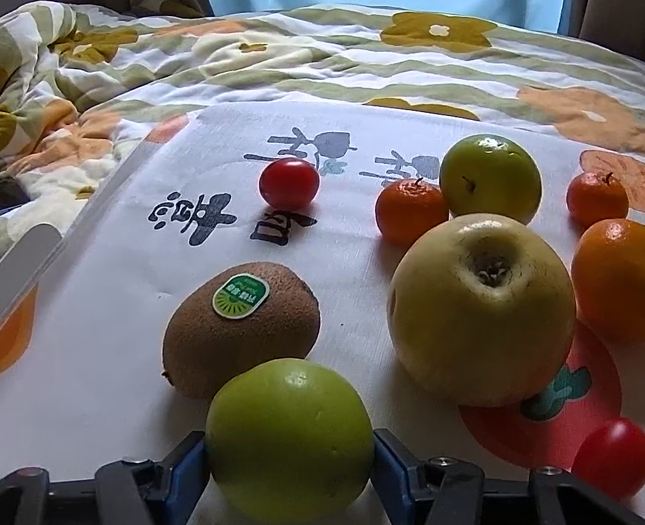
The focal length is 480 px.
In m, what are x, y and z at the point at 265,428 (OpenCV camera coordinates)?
(-0.014, 0.042, 0.118)

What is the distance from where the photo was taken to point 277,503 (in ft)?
0.383

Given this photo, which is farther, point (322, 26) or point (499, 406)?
point (322, 26)

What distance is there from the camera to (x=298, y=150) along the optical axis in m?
0.321

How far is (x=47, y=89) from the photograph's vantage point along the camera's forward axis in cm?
83.5

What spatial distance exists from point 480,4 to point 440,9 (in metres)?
0.134

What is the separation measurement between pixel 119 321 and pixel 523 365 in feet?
0.585

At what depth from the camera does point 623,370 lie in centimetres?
18.5

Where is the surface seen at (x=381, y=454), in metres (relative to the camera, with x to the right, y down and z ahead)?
(0.017, 0.052, 0.123)

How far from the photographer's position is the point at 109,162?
729 millimetres

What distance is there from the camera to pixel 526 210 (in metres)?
0.229

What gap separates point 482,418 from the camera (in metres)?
0.174

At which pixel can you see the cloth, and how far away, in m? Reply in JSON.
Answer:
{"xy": [105, 402], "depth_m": 0.183}

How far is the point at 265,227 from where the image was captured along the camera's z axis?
26.2 cm

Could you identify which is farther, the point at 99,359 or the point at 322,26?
the point at 322,26

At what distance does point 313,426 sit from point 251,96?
0.815 metres

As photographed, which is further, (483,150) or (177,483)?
(483,150)
